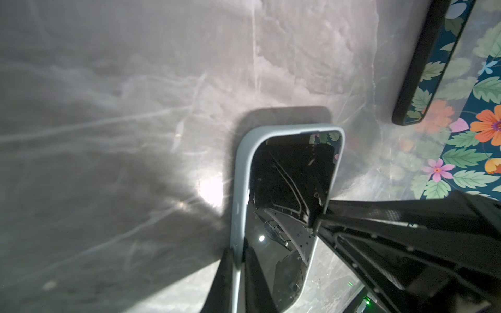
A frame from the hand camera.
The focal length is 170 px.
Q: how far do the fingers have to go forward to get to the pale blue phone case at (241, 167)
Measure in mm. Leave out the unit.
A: 8
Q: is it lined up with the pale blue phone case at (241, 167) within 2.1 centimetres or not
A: no
